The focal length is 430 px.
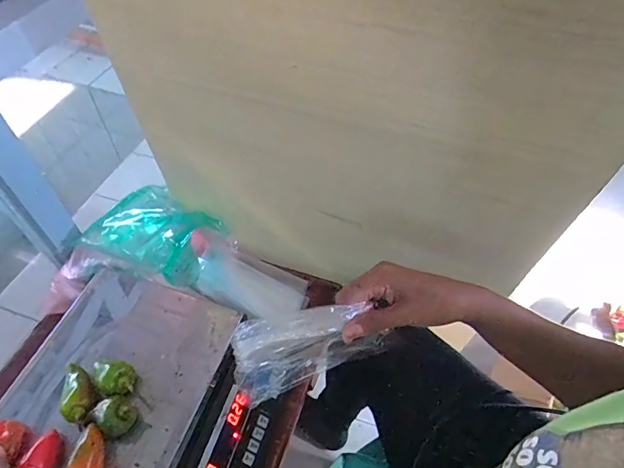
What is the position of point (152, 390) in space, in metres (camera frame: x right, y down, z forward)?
(-0.196, 0.193, 0.525)

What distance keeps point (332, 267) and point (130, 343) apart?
0.324 meters

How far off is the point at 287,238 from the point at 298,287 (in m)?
0.087

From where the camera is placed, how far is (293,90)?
0.444m

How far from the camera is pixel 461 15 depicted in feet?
1.044

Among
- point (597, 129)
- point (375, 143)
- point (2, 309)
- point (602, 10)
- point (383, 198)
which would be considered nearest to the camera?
point (602, 10)

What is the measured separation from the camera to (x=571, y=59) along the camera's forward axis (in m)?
0.318

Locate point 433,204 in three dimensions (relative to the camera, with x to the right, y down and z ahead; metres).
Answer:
(0.143, -0.034, 0.503)

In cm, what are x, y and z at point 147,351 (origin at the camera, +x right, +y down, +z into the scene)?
(-21.0, 15.0, 54.5)

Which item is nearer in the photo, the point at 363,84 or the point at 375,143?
the point at 363,84

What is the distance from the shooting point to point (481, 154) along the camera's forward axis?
1.362 feet

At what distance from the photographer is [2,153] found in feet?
1.871

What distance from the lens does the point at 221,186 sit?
62.4cm

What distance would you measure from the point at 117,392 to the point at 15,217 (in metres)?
0.337

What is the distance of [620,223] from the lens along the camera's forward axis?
1370 millimetres

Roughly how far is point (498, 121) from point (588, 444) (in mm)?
262

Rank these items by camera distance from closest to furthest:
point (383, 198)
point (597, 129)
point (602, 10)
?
point (602, 10) → point (597, 129) → point (383, 198)

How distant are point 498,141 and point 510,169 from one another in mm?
34

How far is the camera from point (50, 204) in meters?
0.669

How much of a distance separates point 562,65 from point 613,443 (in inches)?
10.30

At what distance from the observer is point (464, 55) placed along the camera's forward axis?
1.128 feet

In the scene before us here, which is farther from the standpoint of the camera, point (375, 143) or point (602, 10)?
point (375, 143)

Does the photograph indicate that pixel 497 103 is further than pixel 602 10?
Yes
